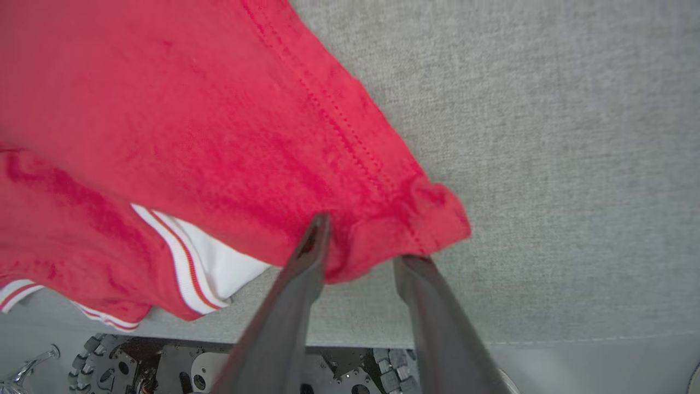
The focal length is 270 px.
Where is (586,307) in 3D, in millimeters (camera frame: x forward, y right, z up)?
(115, 105, -50)

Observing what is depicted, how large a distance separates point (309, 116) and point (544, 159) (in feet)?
0.312

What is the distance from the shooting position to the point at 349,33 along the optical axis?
107mm

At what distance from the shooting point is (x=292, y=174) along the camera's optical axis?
122 mm

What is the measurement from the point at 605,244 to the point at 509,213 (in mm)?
42

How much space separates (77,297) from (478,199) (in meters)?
0.243

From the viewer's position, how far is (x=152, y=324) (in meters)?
0.184

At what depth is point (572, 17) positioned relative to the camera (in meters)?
0.093

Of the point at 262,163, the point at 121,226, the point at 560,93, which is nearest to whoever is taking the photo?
the point at 560,93

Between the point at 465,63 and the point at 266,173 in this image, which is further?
the point at 266,173

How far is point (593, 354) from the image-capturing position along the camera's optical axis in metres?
0.122

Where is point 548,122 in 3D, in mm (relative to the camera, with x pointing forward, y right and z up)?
(100, 76, 28)

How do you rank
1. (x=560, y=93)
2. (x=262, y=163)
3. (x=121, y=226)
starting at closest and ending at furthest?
1. (x=560, y=93)
2. (x=262, y=163)
3. (x=121, y=226)

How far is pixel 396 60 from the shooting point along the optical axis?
0.347ft

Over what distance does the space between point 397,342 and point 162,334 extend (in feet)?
0.549

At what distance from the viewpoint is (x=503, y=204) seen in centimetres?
10.9

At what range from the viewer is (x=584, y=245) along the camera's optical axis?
0.355ft

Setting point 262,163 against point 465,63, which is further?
point 262,163

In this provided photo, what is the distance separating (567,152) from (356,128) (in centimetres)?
8.3

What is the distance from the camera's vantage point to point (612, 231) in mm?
105

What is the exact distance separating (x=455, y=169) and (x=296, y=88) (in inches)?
2.86

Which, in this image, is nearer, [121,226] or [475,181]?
[475,181]

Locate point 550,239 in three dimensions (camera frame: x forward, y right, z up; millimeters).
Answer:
(110, 84, -18)
